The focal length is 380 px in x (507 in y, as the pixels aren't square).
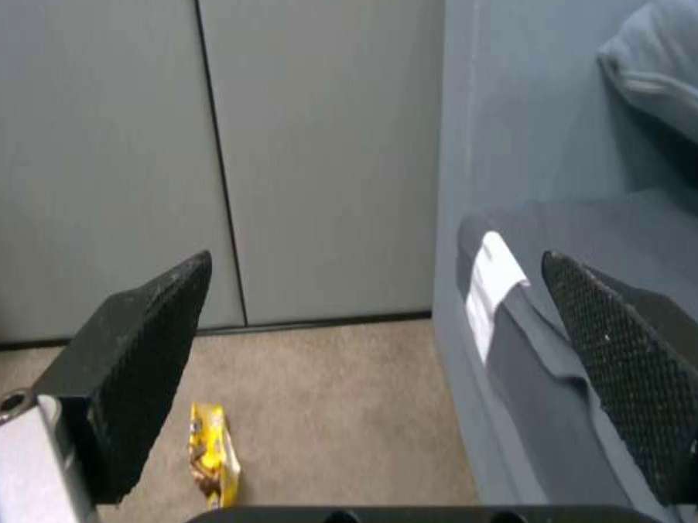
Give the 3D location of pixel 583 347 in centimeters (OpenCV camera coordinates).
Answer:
(6.1, 1.7, 9.9)

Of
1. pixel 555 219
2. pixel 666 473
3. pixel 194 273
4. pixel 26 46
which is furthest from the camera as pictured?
pixel 26 46

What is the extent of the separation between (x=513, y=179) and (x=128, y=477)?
0.517m

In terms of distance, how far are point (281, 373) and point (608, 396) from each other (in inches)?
28.32

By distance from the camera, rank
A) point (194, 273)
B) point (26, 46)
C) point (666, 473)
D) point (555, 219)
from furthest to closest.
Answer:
point (26, 46)
point (555, 219)
point (194, 273)
point (666, 473)

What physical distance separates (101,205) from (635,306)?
84.7 centimetres

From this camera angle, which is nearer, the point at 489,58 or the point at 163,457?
the point at 489,58

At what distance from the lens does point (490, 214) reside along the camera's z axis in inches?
18.45

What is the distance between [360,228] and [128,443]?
70.4cm

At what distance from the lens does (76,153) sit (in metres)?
0.680

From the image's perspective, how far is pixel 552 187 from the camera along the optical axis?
50.5 centimetres

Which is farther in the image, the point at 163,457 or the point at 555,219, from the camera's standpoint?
the point at 163,457

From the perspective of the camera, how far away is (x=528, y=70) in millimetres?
463

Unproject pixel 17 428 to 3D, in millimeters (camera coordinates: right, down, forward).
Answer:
(-57, 21, 63)

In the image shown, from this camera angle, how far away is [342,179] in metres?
0.729

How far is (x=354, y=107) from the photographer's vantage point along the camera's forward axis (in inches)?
26.52

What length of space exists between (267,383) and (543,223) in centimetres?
54.2

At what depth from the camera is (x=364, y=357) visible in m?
0.798

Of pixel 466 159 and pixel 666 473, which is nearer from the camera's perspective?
pixel 666 473

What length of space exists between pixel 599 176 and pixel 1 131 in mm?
964

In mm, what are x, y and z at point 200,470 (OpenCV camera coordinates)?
(-235, 247, 589)

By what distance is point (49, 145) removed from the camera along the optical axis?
0.670 metres

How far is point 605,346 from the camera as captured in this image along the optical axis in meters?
0.091
